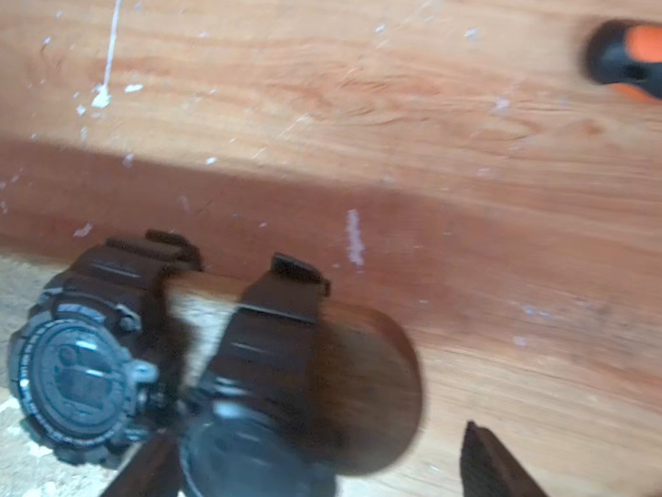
Is the straight-line separation between the screwdriver at pixel column 660, row 64 and the gripper's fingertips at most 10 centimetres?
Options: No | Yes
No
For the screwdriver at pixel column 660, row 64 to reach the black watch at pixel column 96, row 355, which depth direction relative to the camera is needed: farther or closer?
Options: closer | farther
closer
Which horizontal direction in the frame leads the black watch at pixel column 96, row 355 to the screwdriver at pixel column 660, row 64?
Options: left | right
right
